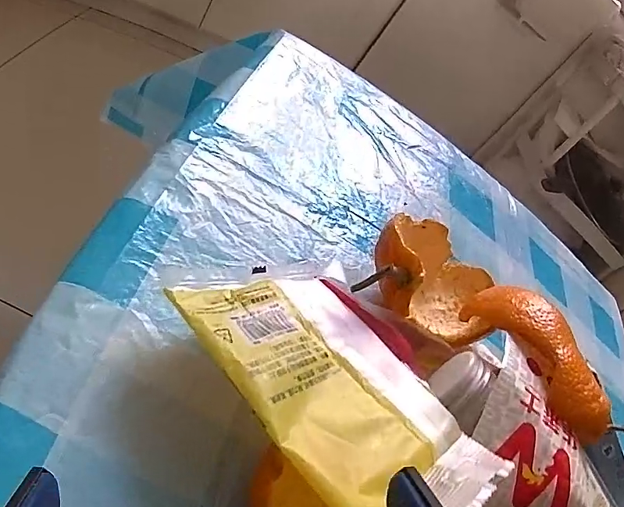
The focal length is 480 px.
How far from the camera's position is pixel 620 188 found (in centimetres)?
100.9

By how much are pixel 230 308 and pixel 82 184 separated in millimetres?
677

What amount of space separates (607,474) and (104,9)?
132.2cm

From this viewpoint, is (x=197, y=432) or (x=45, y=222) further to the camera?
(x=45, y=222)

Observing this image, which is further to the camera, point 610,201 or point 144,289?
point 610,201

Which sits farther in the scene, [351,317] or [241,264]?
[241,264]

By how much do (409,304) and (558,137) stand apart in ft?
2.990

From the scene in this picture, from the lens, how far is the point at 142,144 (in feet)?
2.804

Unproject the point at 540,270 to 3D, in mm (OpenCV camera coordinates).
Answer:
(217, 7, 420)

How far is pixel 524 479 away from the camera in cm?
16.8

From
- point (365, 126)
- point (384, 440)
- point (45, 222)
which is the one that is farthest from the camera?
point (45, 222)

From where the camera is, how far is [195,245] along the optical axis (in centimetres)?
21.5

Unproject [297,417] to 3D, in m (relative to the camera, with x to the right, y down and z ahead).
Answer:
(-0.004, 0.051, 0.144)

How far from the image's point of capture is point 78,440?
0.449ft

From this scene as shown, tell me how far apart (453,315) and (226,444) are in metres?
0.128

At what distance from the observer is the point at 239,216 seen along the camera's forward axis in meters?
0.241

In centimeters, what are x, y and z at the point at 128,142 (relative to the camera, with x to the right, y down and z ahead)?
(-33.1, -21.8, 84.2)

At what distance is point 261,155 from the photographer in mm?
280

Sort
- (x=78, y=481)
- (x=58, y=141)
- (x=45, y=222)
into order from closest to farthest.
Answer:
(x=78, y=481) < (x=45, y=222) < (x=58, y=141)

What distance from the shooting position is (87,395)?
148 mm

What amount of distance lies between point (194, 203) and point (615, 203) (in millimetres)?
1141

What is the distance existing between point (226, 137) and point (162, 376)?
6.12 inches

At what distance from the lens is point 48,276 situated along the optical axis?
61.3 cm
